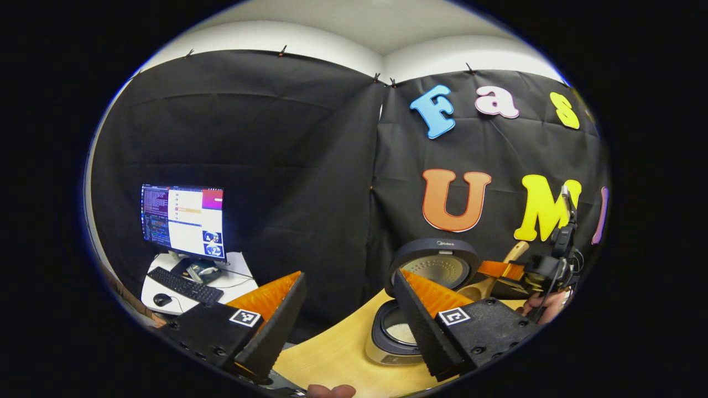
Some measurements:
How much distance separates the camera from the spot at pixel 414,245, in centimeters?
Maybe 32.1 cm.
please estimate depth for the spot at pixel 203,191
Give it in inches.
Somewhere near 15.5 in.
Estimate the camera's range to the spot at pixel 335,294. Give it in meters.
Roughly 0.893 m.
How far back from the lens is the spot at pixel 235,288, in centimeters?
Somewhere near 45.1 cm.
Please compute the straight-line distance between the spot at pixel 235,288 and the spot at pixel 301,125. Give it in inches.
roughly 32.7 in
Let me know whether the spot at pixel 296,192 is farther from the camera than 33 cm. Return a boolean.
true
